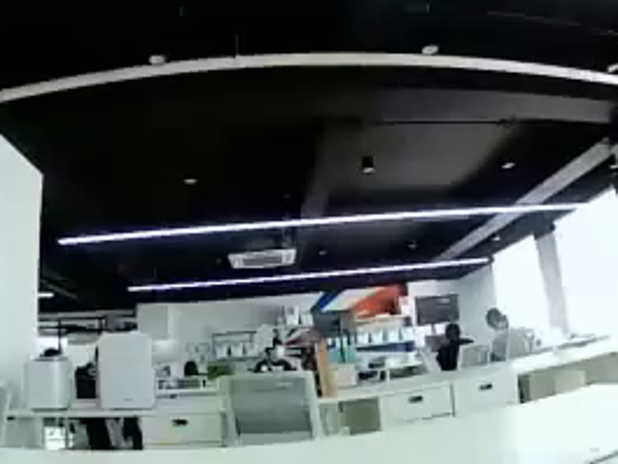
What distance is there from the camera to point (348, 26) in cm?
284.6

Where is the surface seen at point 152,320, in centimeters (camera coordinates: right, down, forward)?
(-171.8, 97.1, 518.1)

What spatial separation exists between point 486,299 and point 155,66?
14.353 feet

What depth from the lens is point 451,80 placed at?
3.35 m

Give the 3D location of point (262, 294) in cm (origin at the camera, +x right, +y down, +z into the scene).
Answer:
(-50.9, 68.8, 535.9)

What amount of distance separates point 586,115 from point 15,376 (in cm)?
492.5

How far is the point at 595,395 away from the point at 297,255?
455.5 cm

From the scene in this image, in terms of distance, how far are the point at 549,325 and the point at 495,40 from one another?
3.68 meters

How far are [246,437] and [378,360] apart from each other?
2.93 m

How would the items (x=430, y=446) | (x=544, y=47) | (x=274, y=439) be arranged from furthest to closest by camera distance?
(x=544, y=47) → (x=274, y=439) → (x=430, y=446)

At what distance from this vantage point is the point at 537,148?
4501mm

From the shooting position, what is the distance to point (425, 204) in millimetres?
5436

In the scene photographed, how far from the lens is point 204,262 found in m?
5.46

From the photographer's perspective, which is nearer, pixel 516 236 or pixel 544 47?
pixel 544 47

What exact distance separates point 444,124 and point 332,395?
249.2 centimetres

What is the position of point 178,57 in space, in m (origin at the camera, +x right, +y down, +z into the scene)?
(-0.794, -1.093, 2.849)

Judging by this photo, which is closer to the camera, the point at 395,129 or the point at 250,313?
the point at 395,129

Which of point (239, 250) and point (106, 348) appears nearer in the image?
point (106, 348)

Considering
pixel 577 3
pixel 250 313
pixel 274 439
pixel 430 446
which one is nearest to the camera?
pixel 430 446

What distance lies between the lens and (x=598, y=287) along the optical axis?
5.19 metres

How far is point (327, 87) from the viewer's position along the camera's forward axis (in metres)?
3.26

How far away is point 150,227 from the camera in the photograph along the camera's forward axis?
4977mm

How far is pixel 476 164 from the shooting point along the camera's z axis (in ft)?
15.29
